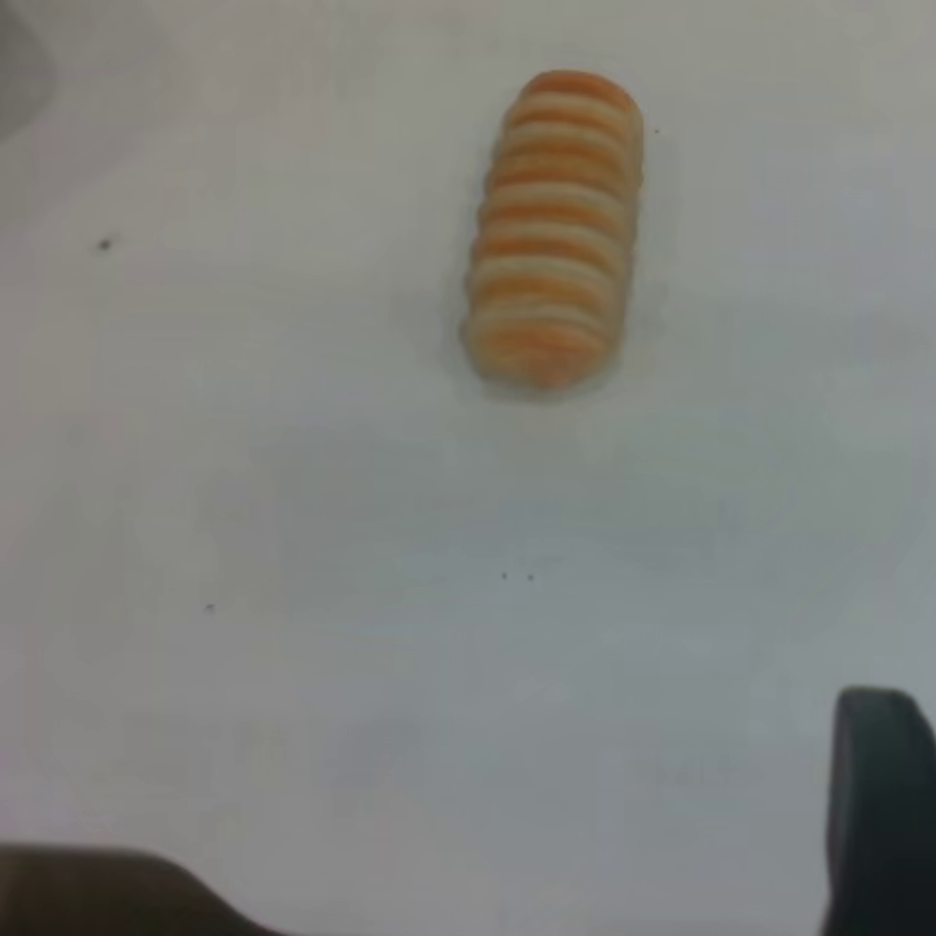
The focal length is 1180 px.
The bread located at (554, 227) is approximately 6.5 cm in width.
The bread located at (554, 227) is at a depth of 46.2 cm.
